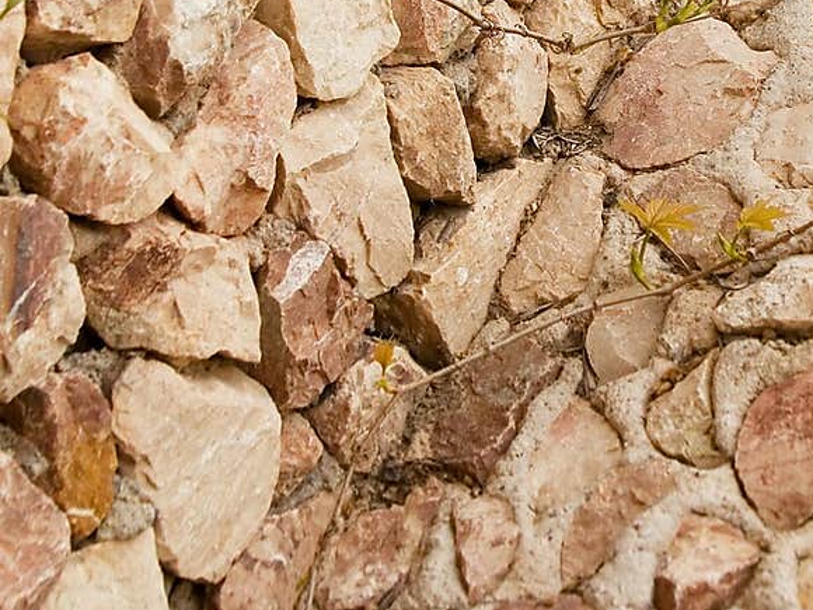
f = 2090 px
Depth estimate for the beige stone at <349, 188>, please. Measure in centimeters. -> About 118.8 cm.
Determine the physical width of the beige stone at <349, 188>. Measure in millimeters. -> Approximately 73 mm.
